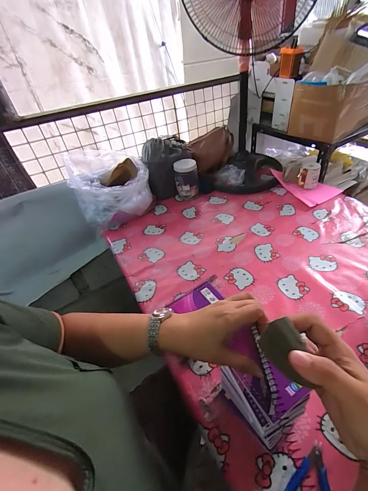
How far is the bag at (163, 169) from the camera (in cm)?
111.2
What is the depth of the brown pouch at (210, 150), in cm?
121.6
